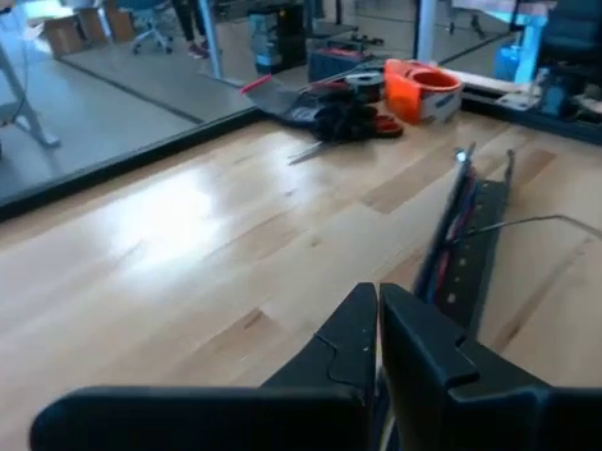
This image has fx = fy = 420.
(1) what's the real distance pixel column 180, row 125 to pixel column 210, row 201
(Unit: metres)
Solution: 2.65 metres
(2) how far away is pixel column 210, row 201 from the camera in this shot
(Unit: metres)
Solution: 0.50 metres
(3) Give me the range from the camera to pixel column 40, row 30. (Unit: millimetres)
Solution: 4128 millimetres
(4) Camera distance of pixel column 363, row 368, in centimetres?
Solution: 6 centimetres
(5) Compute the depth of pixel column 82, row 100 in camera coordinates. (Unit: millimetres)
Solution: 3480 millimetres
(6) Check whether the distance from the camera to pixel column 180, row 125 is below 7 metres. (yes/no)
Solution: yes
